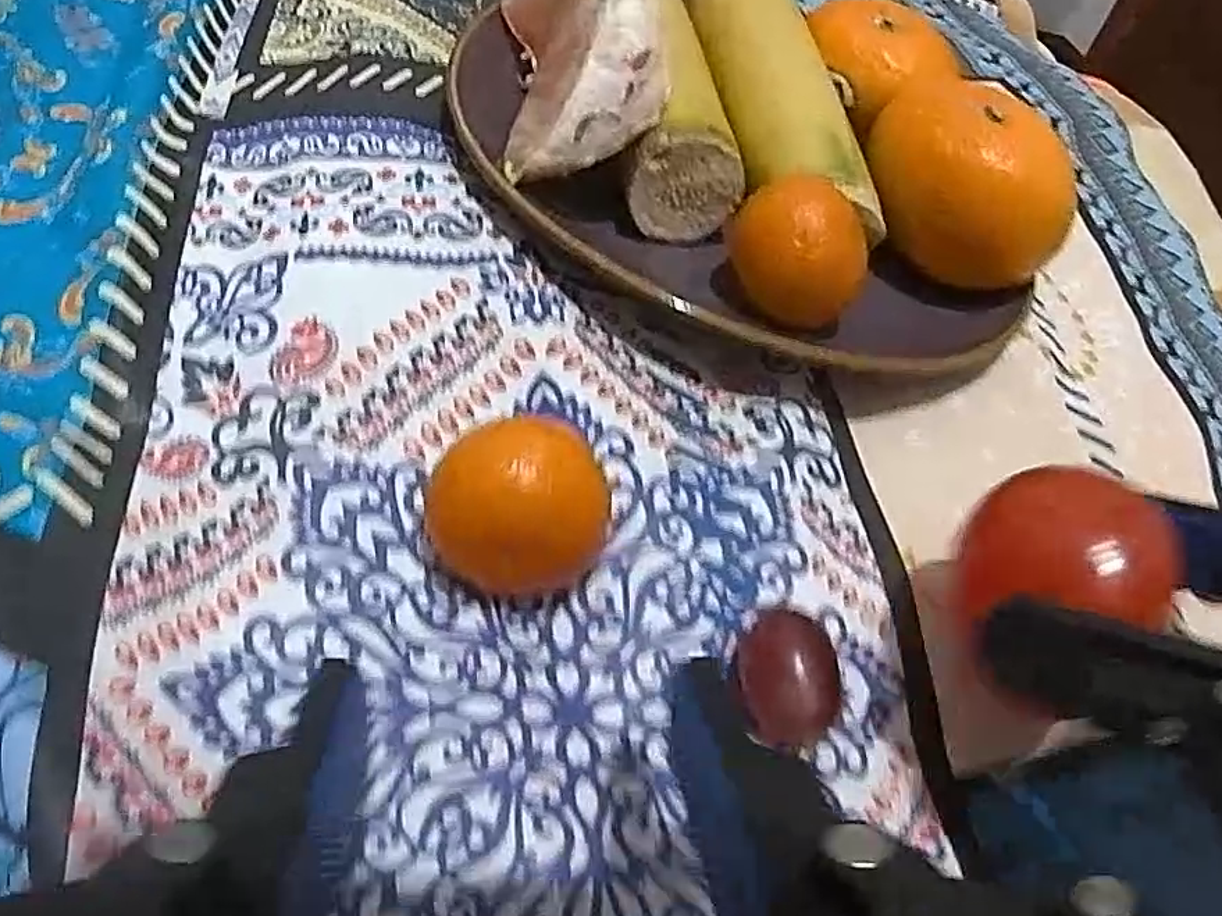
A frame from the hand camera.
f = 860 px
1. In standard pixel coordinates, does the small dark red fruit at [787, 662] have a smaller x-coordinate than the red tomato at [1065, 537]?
yes
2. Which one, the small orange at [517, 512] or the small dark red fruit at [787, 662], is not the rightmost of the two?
the small orange
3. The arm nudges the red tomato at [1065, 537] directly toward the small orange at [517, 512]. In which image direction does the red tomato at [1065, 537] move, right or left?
left
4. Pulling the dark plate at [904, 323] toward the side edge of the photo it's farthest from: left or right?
left
